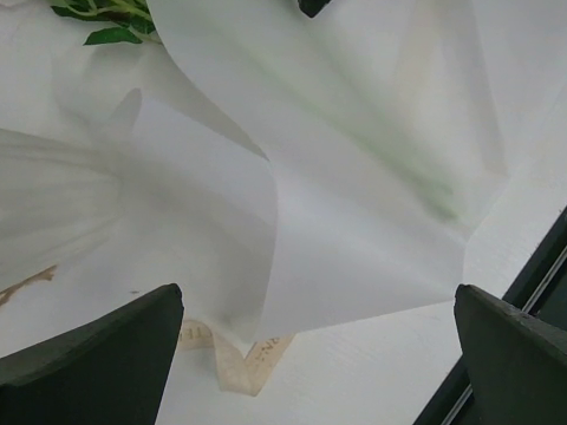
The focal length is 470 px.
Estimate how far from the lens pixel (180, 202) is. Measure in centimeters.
37.1 centimeters
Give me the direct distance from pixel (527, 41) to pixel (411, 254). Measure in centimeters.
21.9 centimeters
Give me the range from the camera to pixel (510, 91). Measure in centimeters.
39.2 centimeters
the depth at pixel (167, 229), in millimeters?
372 millimeters
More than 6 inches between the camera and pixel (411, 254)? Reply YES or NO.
YES
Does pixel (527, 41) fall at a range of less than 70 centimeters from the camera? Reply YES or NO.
YES
